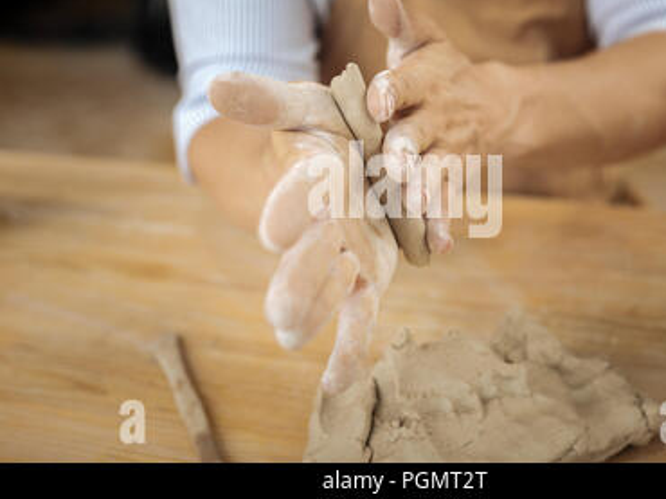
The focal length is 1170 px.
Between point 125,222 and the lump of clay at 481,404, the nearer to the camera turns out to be the lump of clay at 481,404.
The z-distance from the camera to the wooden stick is 86.8 cm.
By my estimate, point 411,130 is 79.0 cm from the camera.
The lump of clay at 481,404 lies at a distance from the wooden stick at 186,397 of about 22.2 cm.
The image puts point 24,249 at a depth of 108.9 cm.
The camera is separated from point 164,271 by 104.8 cm.
